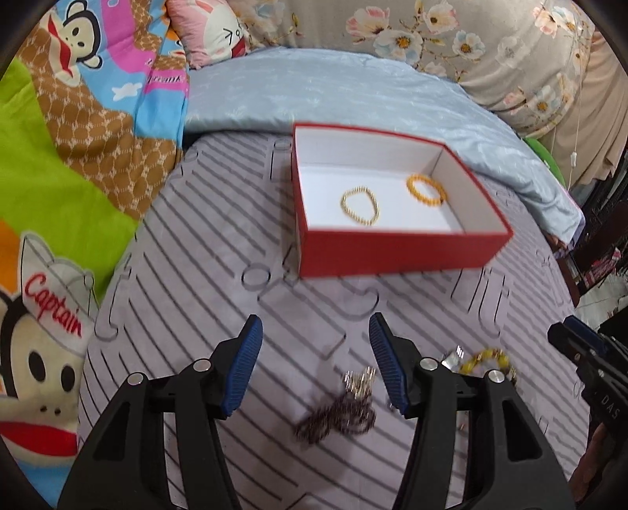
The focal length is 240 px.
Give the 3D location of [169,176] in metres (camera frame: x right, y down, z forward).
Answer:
(-0.203, -0.111, 0.283)

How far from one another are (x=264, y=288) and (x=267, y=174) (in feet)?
0.534

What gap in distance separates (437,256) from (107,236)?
365 mm

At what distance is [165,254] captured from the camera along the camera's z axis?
0.207 meters

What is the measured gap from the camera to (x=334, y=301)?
205 millimetres

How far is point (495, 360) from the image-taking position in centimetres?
18.1

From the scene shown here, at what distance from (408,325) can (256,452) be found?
0.544ft

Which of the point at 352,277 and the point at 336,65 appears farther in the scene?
the point at 336,65

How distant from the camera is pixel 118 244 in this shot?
0.725 feet

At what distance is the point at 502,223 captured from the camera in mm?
213

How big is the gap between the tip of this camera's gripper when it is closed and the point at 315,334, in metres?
0.062

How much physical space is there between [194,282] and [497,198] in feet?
1.636

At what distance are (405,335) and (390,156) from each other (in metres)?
0.248

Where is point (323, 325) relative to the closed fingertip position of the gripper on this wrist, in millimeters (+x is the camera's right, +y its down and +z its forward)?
(8, 23, 61)

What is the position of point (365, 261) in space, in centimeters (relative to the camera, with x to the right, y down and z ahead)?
(4.3, 0.5, 20.1)

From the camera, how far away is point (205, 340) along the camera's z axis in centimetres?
16.9

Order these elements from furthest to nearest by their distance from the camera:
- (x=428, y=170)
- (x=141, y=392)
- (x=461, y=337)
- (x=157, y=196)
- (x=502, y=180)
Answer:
1. (x=502, y=180)
2. (x=428, y=170)
3. (x=157, y=196)
4. (x=461, y=337)
5. (x=141, y=392)

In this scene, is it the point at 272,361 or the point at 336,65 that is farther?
the point at 336,65

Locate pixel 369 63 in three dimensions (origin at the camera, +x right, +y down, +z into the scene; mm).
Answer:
(228, -797, 751)

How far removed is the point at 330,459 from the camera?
12.9 centimetres

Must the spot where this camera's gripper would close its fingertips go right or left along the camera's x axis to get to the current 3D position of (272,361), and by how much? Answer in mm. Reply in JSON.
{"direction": "left", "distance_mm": 32}

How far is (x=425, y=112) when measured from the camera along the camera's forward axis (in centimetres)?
47.5

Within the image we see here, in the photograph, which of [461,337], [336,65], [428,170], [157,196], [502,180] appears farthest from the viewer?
[336,65]

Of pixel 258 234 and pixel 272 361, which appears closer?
pixel 272 361

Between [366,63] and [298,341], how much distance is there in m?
1.052

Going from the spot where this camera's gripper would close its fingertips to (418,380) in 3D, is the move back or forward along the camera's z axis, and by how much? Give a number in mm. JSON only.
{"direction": "back", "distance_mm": 62}

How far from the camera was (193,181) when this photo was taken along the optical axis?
0.905ft
